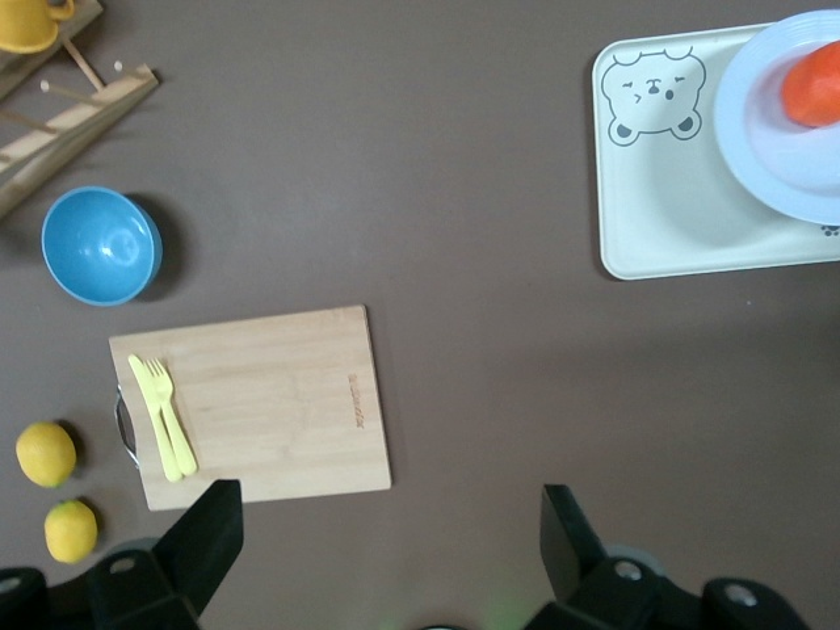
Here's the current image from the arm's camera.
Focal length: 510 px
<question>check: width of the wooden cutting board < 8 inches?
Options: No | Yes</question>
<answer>No</answer>
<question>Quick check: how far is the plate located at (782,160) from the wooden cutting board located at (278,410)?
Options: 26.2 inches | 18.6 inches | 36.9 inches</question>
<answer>26.2 inches</answer>
